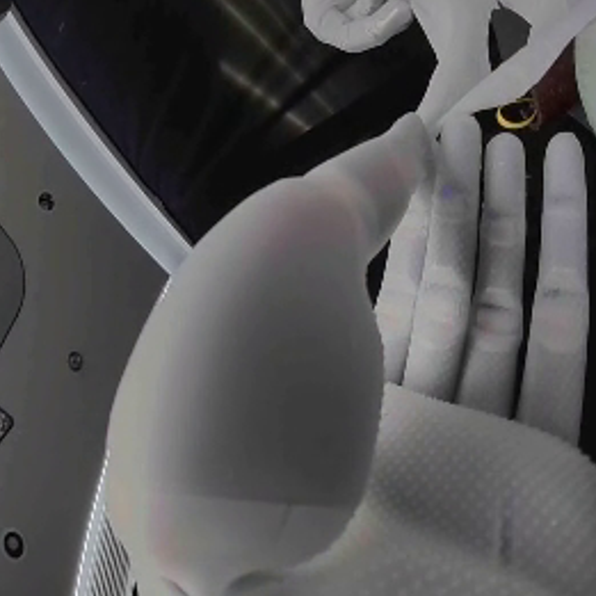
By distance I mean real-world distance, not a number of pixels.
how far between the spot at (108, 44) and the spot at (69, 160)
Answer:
Approximately 42.8 centimeters.
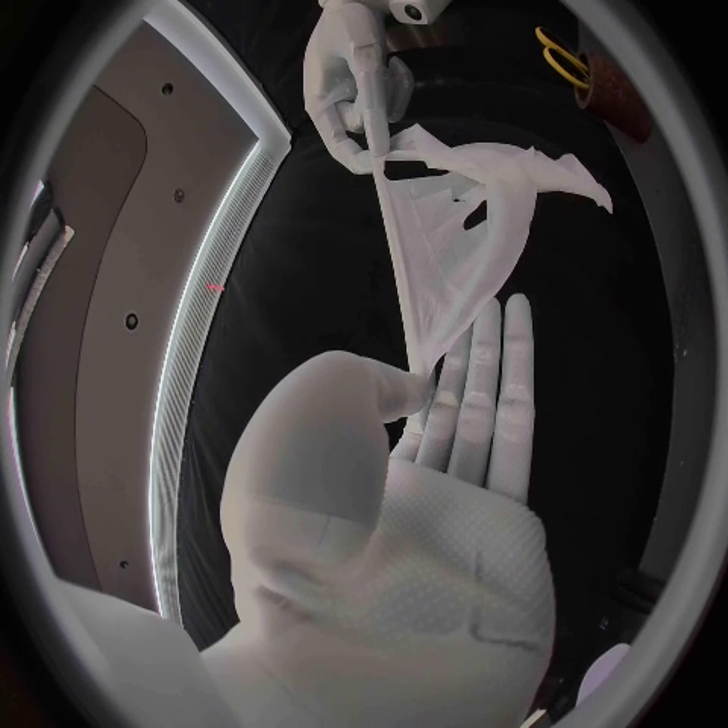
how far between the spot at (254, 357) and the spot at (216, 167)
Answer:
Approximately 96.5 centimeters.
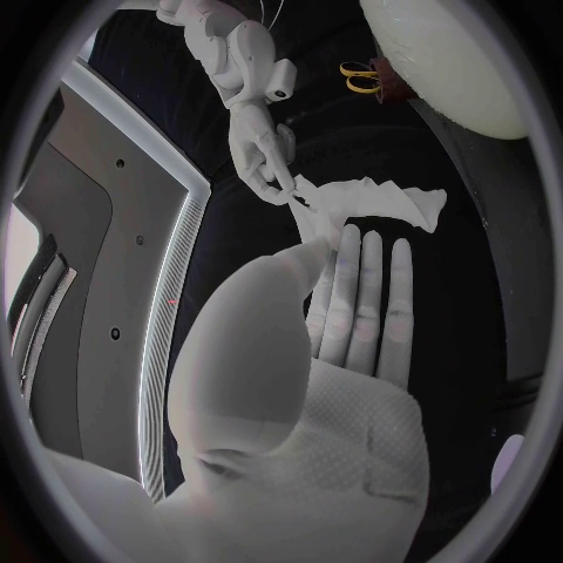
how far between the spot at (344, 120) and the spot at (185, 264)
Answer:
Approximately 150.9 centimeters.
